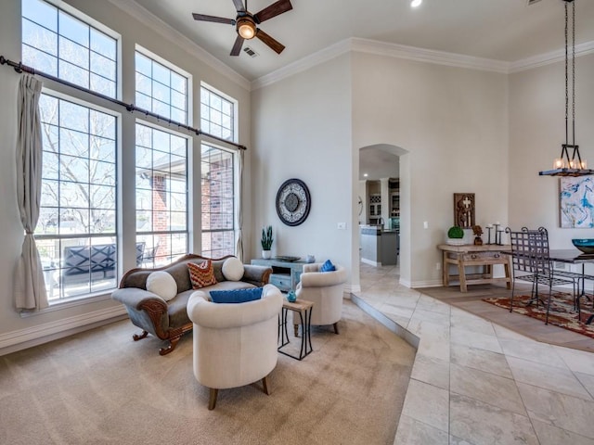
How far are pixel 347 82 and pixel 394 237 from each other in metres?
4.64

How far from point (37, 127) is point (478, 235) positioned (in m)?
6.76

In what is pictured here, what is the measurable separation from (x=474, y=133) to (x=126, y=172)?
6.24m

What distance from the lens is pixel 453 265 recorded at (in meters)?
5.07

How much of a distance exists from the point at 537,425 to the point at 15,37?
19.2 feet

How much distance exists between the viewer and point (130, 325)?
3547 millimetres

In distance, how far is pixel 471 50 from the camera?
4773 millimetres

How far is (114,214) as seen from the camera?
12.3ft

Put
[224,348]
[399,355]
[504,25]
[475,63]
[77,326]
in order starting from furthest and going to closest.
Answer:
1. [475,63]
2. [504,25]
3. [77,326]
4. [399,355]
5. [224,348]

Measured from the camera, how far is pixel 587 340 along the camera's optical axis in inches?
104

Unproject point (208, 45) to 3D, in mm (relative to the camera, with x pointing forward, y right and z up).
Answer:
(4738, -1635, 3261)

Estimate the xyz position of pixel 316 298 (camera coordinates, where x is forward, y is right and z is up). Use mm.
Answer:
(3191, 236, -951)

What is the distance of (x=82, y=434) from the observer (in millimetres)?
1748

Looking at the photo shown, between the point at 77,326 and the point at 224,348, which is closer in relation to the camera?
the point at 224,348

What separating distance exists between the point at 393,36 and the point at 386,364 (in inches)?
200

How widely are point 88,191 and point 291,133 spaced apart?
3.67 meters

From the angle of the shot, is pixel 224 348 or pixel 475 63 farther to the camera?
pixel 475 63

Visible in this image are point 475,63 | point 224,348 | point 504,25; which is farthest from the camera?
point 475,63

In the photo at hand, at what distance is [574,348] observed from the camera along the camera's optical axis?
2.51m

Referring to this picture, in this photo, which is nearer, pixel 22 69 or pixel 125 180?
pixel 22 69

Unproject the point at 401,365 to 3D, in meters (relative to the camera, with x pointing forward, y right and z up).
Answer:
(2.56, 1.04, -1.43)

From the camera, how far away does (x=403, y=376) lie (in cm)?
237

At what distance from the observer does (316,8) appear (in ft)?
12.6
